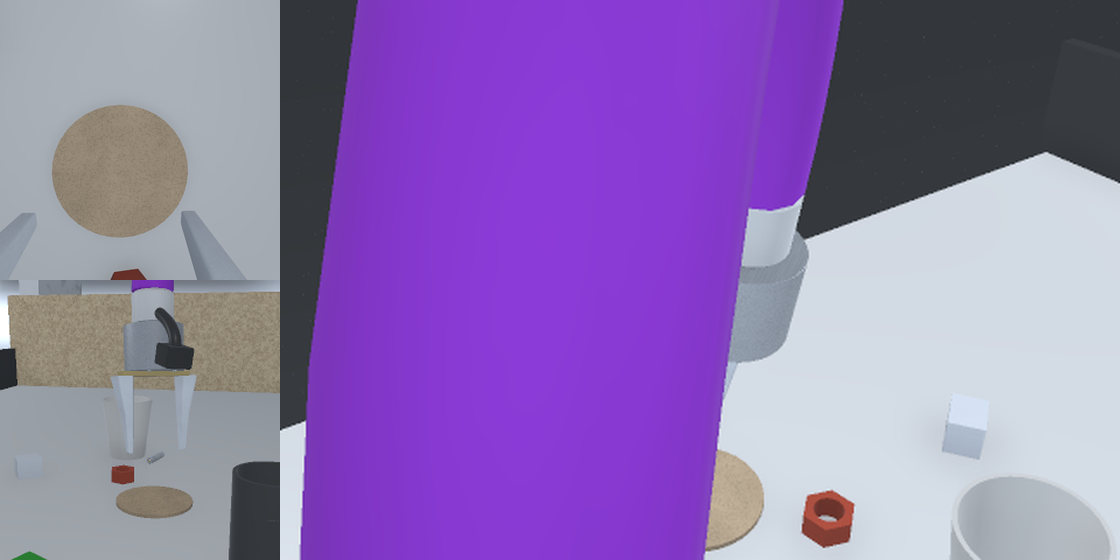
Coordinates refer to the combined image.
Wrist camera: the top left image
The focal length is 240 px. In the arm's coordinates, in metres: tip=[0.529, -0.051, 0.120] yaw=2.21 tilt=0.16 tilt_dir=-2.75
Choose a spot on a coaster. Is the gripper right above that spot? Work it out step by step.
Coaster: pixel (120, 171)
Going straight down, the gripper lands at: (113, 180)
Offset right in the image ≈ 0.005 m
Offset up in the image ≈ 0.006 m
Image right, in the arm's axes = (cos(yaw), sin(yaw)) = (cos(2.21), sin(2.21)) = (-0.597, 0.803)
Image up, in the arm's axes = (-sin(yaw), cos(yaw)) = (-0.803, -0.597)
Move = offset right × image right + offset up × image up = 0.005 × (-0.597, 0.803) + 0.006 × (-0.803, -0.597) = (-0.008, 0.000) m
Target = tip + move = (0.529, -0.051) + (-0.008, 0.000) = (0.521, -0.051) m
Length of the move = √((-0.008)² + 0.000²) = 0.008 m
Lined up (within 0.02 m)? 0.008 < 0.02, so yes
